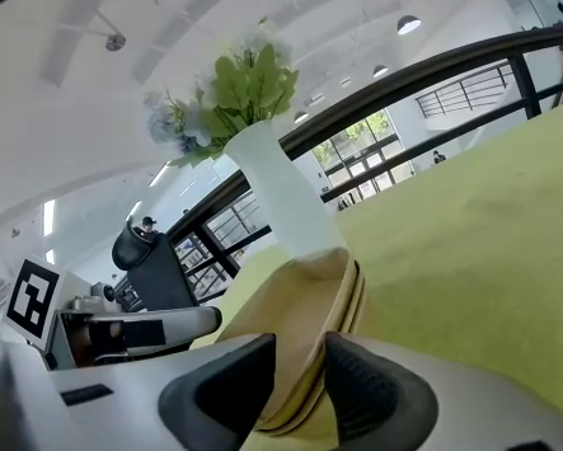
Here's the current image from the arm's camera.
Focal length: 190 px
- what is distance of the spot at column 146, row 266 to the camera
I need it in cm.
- around 76.3 cm
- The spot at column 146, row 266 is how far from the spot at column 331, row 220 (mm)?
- around 853 mm
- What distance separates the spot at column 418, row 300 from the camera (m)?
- around 0.152 m
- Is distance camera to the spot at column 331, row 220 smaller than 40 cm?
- yes
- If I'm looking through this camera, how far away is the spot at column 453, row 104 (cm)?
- around 337.9 cm
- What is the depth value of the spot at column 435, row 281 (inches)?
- around 6.1 in
